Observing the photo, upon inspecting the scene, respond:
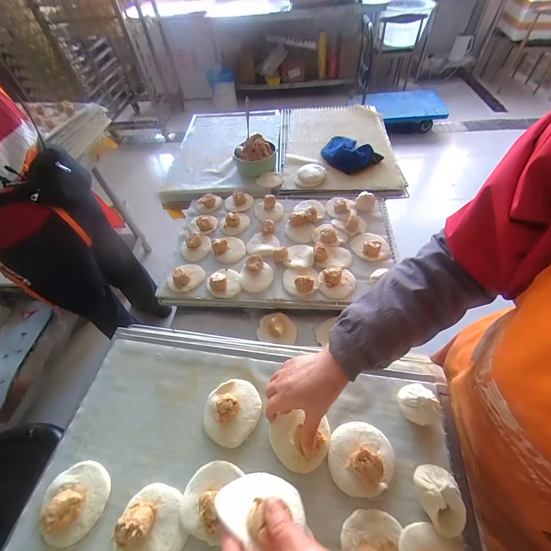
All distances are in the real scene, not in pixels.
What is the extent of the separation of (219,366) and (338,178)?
2.273 feet

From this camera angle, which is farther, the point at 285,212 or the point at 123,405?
the point at 285,212

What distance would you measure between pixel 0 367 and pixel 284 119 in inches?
70.36

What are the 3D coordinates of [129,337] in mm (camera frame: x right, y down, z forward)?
(-294, 124, 536)

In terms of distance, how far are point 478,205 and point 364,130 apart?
2.949 ft

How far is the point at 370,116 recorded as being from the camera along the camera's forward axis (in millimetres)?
1113

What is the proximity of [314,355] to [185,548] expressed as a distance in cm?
29.8

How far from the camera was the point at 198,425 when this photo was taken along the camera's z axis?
0.44 m

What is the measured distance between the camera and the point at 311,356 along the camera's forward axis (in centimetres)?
39.9

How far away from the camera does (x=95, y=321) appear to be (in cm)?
109.7

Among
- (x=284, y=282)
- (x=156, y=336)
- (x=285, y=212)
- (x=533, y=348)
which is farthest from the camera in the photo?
(x=285, y=212)

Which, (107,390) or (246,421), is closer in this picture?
(246,421)

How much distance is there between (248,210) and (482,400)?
710 mm

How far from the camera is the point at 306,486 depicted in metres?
0.38

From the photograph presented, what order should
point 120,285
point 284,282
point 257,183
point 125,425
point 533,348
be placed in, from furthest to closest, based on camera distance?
point 120,285
point 257,183
point 284,282
point 125,425
point 533,348

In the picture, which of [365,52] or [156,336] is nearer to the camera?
[156,336]

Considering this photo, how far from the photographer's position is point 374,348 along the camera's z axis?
1.124 feet

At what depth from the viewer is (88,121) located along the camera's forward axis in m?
1.30

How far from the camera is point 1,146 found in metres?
0.67

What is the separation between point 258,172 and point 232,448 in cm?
82.5

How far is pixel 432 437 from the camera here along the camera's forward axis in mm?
400

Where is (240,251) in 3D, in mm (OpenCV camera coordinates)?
(-95, -65, 727)

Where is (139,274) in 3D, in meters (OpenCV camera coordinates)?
(-0.688, -0.006, 1.346)
